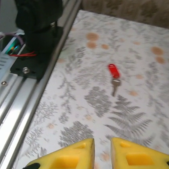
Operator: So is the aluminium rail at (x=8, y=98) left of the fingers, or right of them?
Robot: Left.
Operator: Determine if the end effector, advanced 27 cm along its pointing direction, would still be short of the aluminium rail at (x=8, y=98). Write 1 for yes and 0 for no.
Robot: 0
